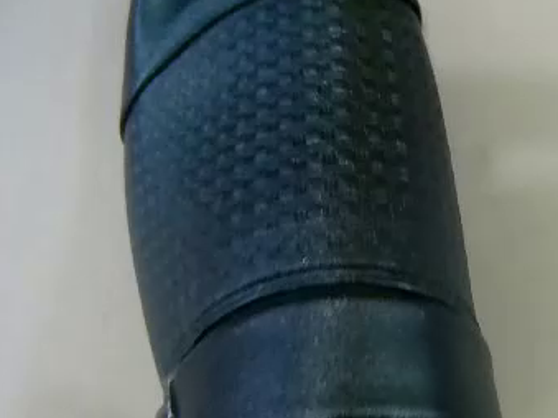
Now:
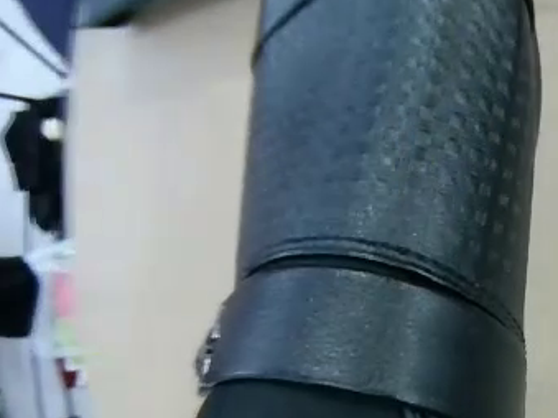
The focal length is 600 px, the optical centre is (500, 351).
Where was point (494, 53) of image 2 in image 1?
moved
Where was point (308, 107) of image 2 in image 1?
moved
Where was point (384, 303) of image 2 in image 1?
moved
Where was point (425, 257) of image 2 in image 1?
moved
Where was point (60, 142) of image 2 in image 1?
out of view
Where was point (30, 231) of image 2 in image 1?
out of view
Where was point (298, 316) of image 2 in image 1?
moved
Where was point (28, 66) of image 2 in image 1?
out of view
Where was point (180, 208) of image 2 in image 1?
out of view
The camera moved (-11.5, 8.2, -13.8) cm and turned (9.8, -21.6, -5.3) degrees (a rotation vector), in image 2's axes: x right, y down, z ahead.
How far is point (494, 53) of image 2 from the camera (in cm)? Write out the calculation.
Same point in image 1: it moved, so can't triangulate
Estimated depth ≈ 12.3 cm
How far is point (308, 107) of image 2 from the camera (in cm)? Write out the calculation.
Same point in image 1: it moved, so can't triangulate
Estimated depth ≈ 11.7 cm
